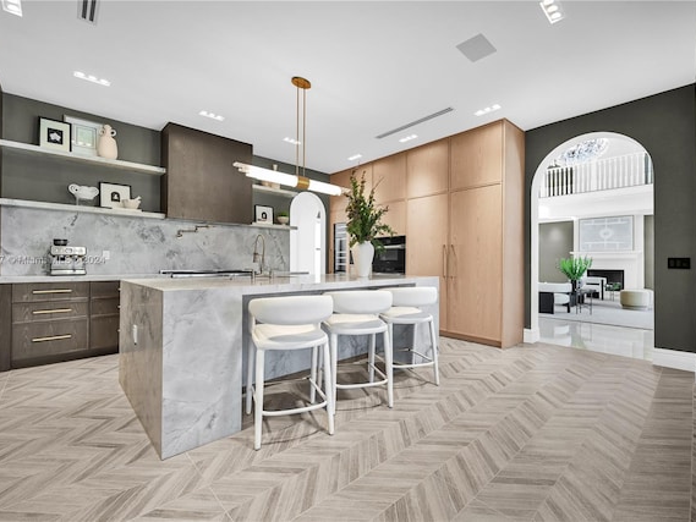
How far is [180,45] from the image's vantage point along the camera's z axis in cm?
268

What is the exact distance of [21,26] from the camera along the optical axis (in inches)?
97.5

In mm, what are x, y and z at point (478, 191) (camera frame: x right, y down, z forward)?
(1687, -902, 4386)

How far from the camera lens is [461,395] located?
269 centimetres

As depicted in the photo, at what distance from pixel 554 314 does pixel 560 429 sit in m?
5.77

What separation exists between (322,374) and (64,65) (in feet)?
11.8

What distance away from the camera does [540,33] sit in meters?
2.59

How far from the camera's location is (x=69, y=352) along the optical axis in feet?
11.0

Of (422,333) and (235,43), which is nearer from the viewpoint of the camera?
(235,43)

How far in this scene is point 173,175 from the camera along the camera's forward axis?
4193 mm

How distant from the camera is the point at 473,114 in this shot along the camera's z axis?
401cm

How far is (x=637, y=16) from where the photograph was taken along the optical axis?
2436 millimetres

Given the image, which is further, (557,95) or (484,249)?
(484,249)

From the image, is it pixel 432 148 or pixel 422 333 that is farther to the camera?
pixel 432 148

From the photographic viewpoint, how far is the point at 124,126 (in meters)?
4.15

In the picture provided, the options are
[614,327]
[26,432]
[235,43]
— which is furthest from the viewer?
[614,327]

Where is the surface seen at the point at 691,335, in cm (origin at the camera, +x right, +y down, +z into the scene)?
(337, 73, 339)

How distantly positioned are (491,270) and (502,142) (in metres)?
1.59

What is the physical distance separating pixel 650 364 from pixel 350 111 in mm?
4205

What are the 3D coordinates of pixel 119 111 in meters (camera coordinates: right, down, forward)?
(-2.68, -1.75, 3.86)

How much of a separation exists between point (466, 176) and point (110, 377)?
4567 mm

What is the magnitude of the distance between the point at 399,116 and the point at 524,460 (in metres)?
3.63

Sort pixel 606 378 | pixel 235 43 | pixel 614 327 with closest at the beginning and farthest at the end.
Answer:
pixel 235 43, pixel 606 378, pixel 614 327
